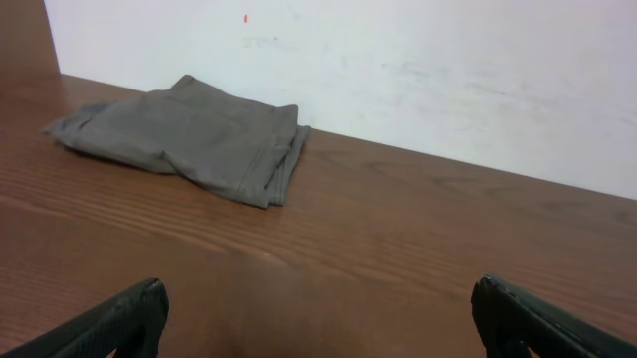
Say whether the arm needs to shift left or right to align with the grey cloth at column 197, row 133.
Left.
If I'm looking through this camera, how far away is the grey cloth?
~42.9 cm.
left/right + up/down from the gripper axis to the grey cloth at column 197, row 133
Left by 16.4 cm, then down by 6.2 cm.
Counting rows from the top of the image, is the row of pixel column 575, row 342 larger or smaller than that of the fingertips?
Larger.
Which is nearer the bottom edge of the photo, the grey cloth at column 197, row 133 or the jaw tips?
The jaw tips.
